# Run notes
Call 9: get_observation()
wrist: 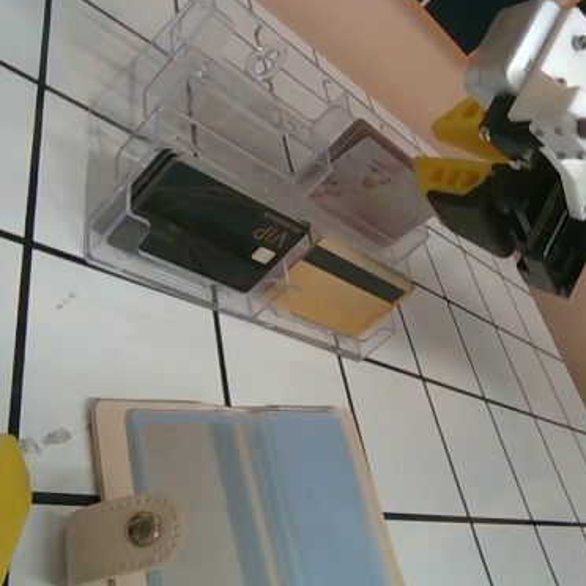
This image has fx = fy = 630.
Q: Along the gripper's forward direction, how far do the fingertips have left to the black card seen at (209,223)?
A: ~0.194 m
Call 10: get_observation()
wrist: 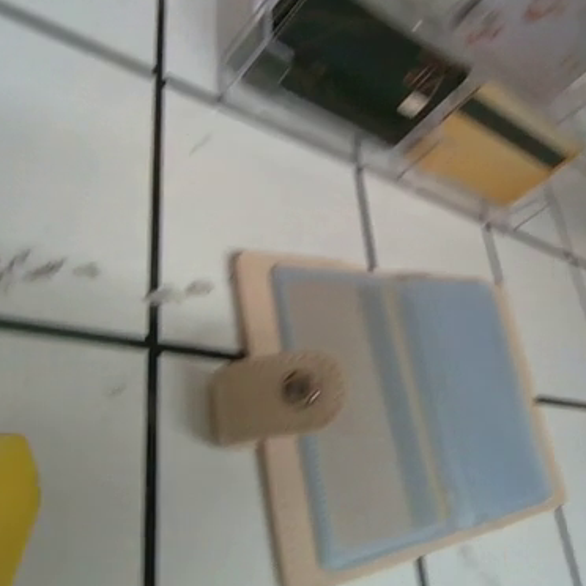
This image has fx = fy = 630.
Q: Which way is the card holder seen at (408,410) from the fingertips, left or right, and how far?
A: 0.029 m right
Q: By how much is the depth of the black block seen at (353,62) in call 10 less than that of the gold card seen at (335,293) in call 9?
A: 0.112 m
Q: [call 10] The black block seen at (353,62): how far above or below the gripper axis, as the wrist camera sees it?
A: 0.025 m up
